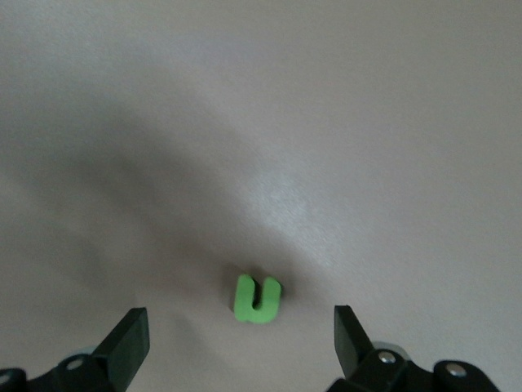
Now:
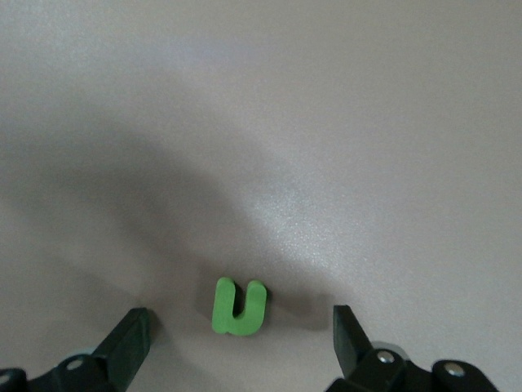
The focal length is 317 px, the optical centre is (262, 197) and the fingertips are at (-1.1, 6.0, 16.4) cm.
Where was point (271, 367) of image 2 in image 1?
[283, 348]
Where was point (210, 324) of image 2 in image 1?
[232, 313]
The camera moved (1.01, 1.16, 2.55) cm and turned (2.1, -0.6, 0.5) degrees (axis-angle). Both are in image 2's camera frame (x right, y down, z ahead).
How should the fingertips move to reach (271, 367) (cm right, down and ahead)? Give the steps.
In image 1: (283, 348)
Lens distortion: small
Without the rotation = (283, 348) rotated by (-2.1, 0.6, -0.5) degrees = (288, 362)
Disparity in x = 288 − 271 = 17 px
Pixels from centre = 288 − 262 = 26 px
Depth = (focal length × move right − pixels from centre × move ahead) / disparity = (317 × 1.01 − 26 × 2.55) / 17 = (320.17 − 66.3) / 17 = 253.87 / 17 = 14.9 cm
Right of the camera = (x − centre x) × depth / focal length = (271 − 262) × 14.9 / 317 = 0.4 cm
Down from the camera = (y − centre y) × depth / focal length = (367 − 197) × 14.9 / 317 = 8.0 cm
From the fingertips = (right, down, depth) − fingertips = (0.4, 8.0, 14.9) − (-1.1, 6.0, 16.4) = (1.5, 2.0, -1.5) cm
Would the fingertips close on that exact spot? no
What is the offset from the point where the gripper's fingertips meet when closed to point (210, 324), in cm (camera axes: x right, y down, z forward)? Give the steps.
In image 1: (232, 313)
Lens distortion: small
Without the rotation = (232, 313) rotated by (-2.1, 0.6, -0.5) degrees = (236, 326)
Disparity in x = 236 − 210 = 26 px
Pixels from centre = 236 − 262 = -26 px
Depth = (focal length × move right − pixels from centre × move ahead) / disparity = (317 × 1.01 − (-26) × 2.55) / 26 = (320.17 − (-66.3)) / 26 = 386.47 / 26 = 14.9 cm
Right of the camera = (x − centre x) × depth / focal length = (210 − 262) × 14.9 / 317 = -2.4 cm
Down from the camera = (y − centre y) × depth / focal length = (324 − 197) × 14.9 / 317 = 6.0 cm
From the fingertips = (right, down, depth) − fingertips = (-2.4, 6.0, 14.9) − (-1.1, 6.0, 16.4) = (-1.3, 0.0, -1.5) cm
Would the fingertips close on that exact spot? yes
